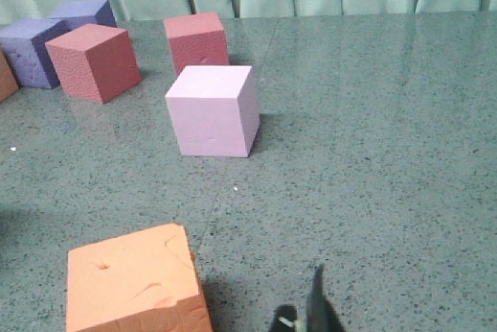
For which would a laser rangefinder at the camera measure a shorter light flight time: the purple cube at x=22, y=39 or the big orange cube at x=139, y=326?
the big orange cube
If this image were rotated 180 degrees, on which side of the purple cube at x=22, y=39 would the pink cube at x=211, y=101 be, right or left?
left
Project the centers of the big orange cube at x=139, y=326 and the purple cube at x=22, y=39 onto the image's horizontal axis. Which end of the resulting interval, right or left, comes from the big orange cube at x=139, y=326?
right
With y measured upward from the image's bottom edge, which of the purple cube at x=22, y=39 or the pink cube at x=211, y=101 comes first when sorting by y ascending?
the pink cube
